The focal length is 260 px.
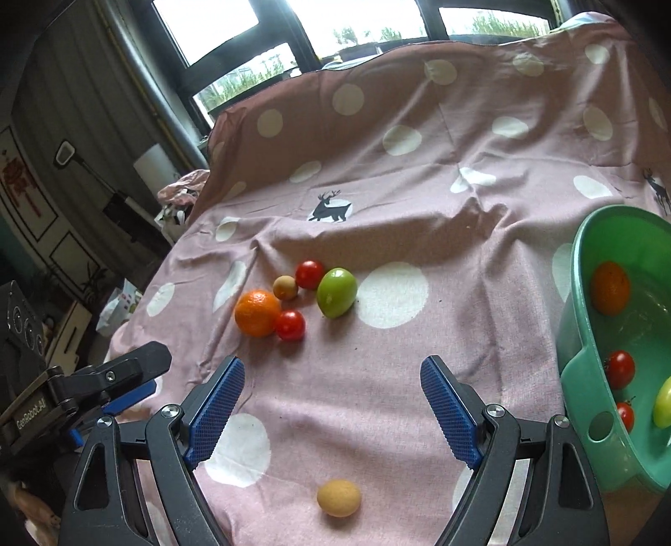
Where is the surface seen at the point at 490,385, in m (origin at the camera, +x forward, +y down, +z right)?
(0.140, 0.064, 0.103)

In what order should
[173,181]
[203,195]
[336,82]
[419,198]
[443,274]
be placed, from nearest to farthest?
1. [443,274]
2. [419,198]
3. [336,82]
4. [203,195]
5. [173,181]

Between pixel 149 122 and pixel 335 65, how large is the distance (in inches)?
37.73

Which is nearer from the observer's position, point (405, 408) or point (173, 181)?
point (405, 408)

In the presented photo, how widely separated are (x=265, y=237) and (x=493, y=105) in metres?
0.46

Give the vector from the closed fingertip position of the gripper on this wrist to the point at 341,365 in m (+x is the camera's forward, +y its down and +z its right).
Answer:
(0.074, 0.026, 0.004)

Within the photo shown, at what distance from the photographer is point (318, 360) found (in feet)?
0.70

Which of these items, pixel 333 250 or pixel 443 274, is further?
pixel 333 250

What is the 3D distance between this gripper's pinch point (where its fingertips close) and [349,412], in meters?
0.07

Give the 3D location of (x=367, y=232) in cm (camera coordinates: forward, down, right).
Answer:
(25.6, -5.6, 3.3)

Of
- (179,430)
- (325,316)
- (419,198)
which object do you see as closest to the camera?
(179,430)

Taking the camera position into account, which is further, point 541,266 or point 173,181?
point 173,181

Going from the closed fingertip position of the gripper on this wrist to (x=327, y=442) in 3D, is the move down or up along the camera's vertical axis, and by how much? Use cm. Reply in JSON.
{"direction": "down", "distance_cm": 7.3}

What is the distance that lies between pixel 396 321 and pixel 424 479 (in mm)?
129

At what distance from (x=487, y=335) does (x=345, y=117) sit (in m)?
0.48

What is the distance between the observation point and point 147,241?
3.622 feet

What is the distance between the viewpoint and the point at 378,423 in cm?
16.0

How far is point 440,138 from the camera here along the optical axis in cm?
34.8

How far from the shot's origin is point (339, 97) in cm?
42.8

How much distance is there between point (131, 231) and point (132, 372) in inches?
54.18

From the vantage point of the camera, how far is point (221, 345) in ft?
0.78

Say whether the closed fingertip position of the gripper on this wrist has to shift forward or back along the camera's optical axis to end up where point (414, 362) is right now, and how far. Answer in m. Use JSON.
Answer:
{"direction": "forward", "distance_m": 0.053}

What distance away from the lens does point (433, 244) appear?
0.753ft

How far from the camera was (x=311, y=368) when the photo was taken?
0.692 ft

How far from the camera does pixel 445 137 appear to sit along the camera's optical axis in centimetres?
34.4

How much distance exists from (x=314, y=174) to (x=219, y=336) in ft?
1.15

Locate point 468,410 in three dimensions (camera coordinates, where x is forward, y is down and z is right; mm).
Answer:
(72, 41, 45)
